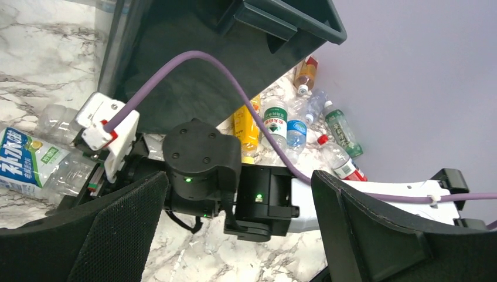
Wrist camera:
end effector lateral offset to the blue-label bottle at [29, 167]: Left: 26.2 cm
forward distance from fingertips along the tool axis to the blue-label bottle at [29, 167]: 9.6 cm
